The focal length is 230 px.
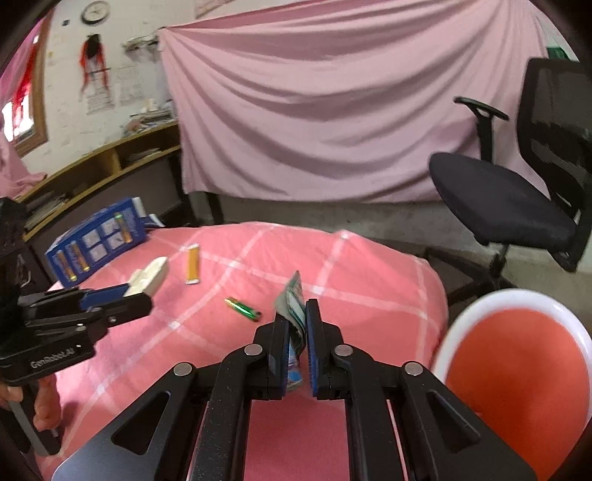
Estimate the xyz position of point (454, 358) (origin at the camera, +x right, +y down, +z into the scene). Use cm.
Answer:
(14.3, 9.9, 14.6)

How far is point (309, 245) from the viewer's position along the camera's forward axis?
0.275 meters

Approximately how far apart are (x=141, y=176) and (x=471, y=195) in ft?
5.011

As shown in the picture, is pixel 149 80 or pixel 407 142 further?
pixel 149 80

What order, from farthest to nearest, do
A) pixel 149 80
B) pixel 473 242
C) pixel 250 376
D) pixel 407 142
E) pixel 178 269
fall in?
pixel 149 80
pixel 473 242
pixel 407 142
pixel 178 269
pixel 250 376

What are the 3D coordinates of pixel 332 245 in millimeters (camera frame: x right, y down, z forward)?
(46, -2, 269)

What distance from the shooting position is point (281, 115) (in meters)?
0.854

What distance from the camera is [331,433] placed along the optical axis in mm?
98

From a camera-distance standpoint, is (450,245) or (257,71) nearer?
(257,71)

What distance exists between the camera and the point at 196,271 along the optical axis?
257 millimetres

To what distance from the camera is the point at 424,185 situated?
77.9 centimetres

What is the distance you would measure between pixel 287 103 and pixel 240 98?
23.7 cm

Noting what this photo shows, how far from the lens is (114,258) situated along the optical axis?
0.287m

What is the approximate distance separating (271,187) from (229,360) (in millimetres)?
1031

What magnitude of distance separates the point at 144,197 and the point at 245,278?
1324 mm

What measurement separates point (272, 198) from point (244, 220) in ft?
1.263

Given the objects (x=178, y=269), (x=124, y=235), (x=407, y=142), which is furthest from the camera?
(x=407, y=142)

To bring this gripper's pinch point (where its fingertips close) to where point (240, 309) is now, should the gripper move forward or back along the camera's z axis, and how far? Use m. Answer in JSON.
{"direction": "forward", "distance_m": 0.069}

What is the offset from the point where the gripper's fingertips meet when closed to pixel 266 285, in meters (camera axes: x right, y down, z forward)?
(-0.029, 0.003, 0.101)

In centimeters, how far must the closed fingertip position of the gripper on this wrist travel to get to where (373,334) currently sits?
7.8

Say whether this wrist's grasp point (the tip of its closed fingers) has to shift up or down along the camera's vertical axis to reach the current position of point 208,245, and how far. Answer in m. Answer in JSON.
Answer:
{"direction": "up", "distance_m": 0.039}

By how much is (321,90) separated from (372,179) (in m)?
0.418

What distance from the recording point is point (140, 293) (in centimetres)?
14.1

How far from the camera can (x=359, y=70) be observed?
0.644 meters

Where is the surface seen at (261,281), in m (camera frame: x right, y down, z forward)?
(-0.034, 0.036, 0.236)

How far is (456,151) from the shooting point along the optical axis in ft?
2.095

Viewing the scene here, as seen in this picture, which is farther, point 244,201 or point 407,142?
point 244,201
